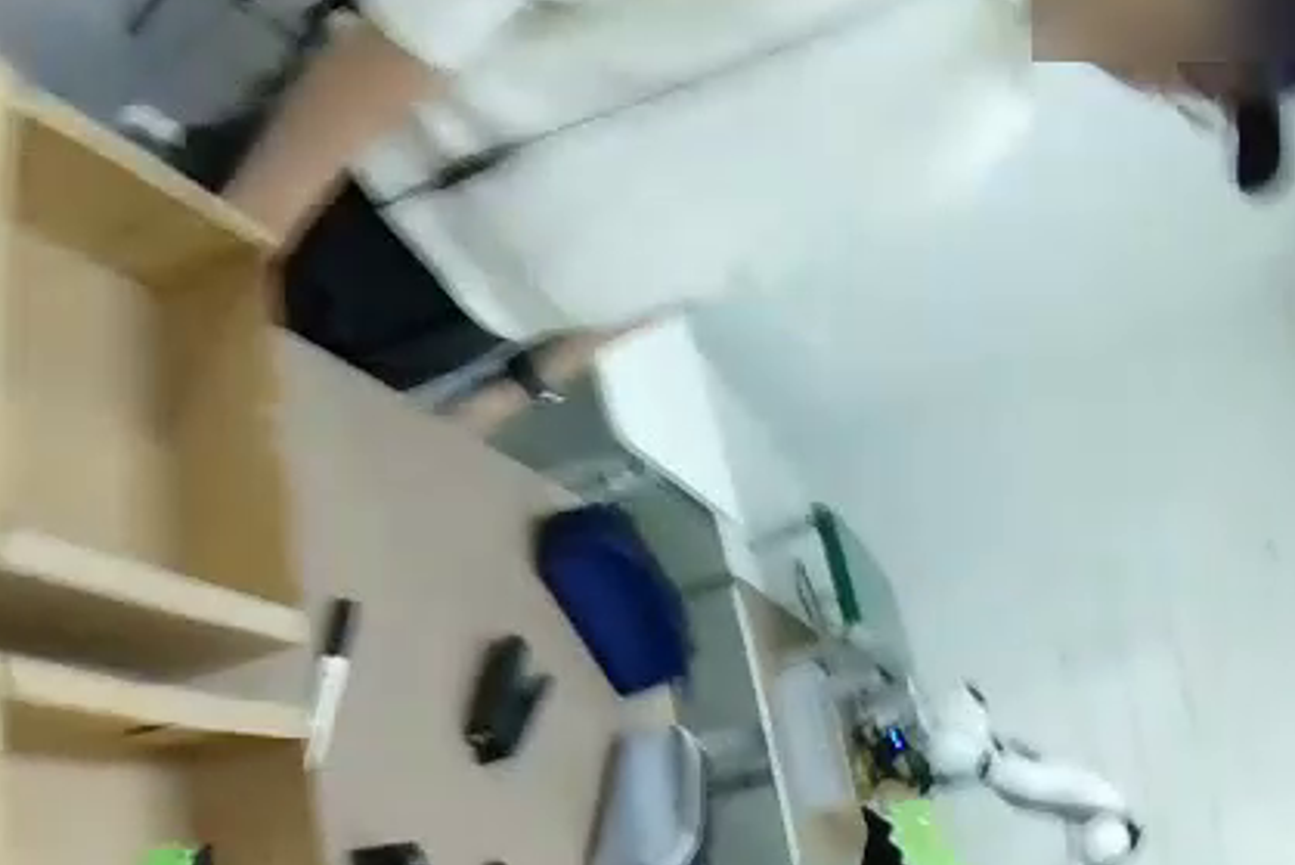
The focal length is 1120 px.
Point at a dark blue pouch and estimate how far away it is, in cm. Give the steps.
Location: (608, 599)
Endpoints: (572, 629), (662, 569)
Size in the image = √((662 − 572)² + (629 − 569)²) = 108 px
Real size ≈ 10.9 cm
Distance from the camera = focal length × real size / size in the image = 1120 × 10.9 / 108 = 113.0 cm
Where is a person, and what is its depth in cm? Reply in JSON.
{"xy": [732, 60], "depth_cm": 73.1}
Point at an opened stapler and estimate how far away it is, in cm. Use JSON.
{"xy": [506, 696], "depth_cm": 85.9}
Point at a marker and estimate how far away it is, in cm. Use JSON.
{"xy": [333, 655], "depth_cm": 70.4}
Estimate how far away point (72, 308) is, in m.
0.581
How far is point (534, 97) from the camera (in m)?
0.776
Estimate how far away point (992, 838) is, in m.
2.757
